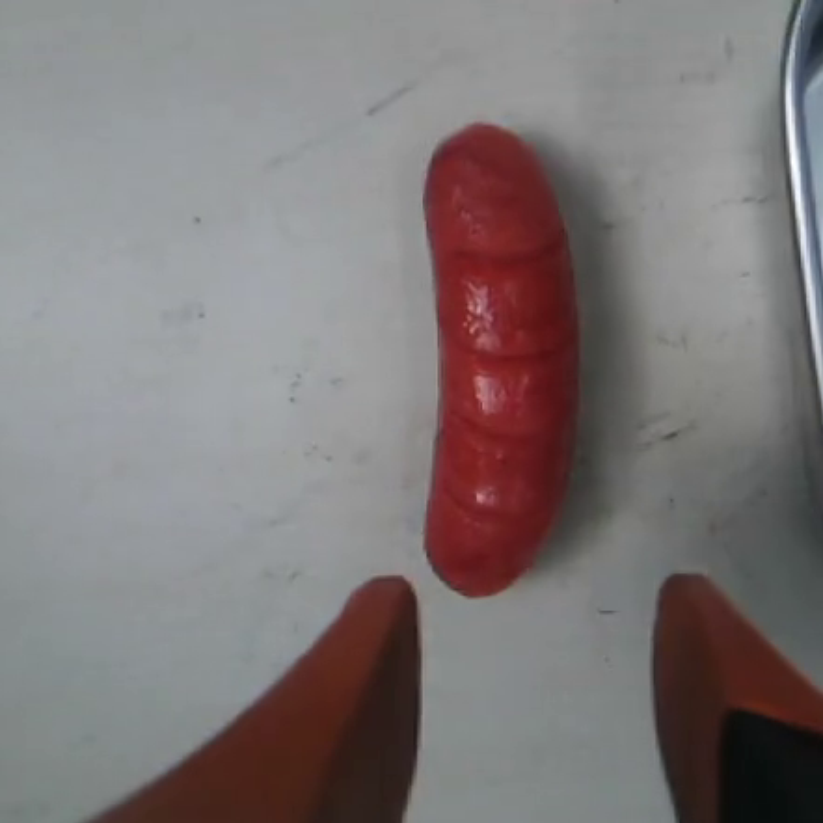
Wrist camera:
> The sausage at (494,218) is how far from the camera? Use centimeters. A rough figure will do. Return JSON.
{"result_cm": 17}
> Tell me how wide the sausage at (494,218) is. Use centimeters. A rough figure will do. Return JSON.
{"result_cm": 3}
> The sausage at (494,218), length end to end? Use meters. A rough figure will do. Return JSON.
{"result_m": 0.09}
